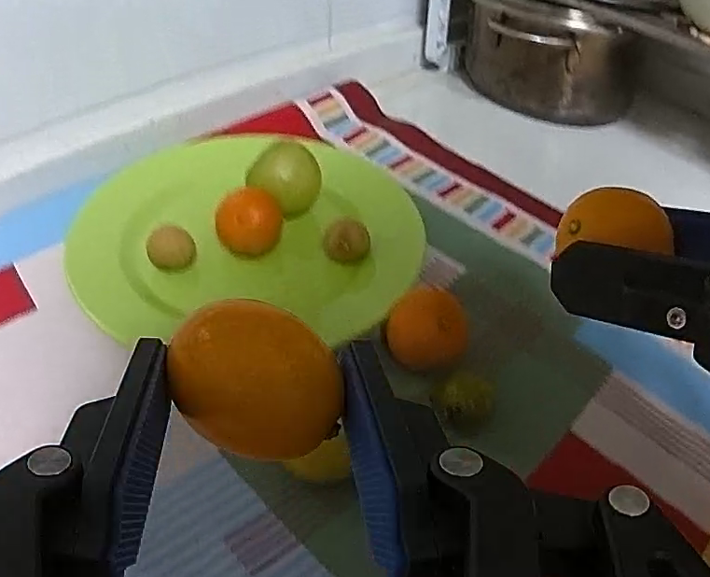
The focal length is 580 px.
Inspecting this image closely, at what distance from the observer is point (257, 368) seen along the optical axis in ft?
0.35

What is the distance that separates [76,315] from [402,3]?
0.45 meters

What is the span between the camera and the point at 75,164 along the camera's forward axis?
36.4 centimetres

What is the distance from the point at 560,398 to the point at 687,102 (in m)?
0.50

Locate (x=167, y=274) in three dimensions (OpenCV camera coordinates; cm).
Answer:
(-11.1, -0.7, 32.8)

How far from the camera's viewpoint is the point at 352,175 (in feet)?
1.31

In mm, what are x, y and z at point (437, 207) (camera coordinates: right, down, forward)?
(59, -56, 404)

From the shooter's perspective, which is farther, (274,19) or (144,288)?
(274,19)

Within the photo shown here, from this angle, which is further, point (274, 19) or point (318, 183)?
point (274, 19)

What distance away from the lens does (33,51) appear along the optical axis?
0.31 metres

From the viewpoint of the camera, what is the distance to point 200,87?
0.42 metres

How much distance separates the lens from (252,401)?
106 mm

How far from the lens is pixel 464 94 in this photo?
557 millimetres

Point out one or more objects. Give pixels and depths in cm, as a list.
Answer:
- green apple (285, 177): 35.2 cm
- green plate (111, 257): 32.3 cm
- tangerine (248, 221): 32.6 cm

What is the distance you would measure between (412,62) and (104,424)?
0.57m

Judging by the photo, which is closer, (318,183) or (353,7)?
(318,183)

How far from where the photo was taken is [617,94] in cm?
50.6

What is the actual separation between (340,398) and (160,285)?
231mm
